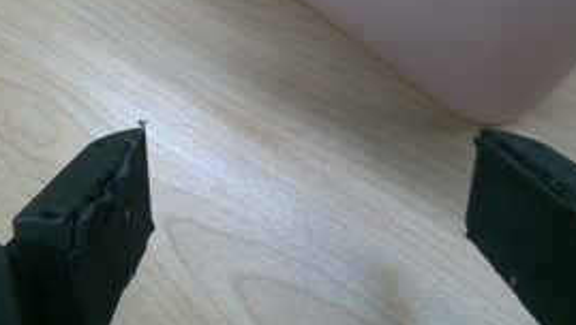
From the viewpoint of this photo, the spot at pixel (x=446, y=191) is 6.1 in away.
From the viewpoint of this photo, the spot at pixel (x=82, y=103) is 6.6 in away.
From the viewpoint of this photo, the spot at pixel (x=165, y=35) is 7.2 in away.
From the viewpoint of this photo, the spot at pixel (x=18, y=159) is 6.2 in away.
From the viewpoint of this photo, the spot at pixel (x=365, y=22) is 6.5 in away.
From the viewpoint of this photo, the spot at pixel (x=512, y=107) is 6.0 in away.
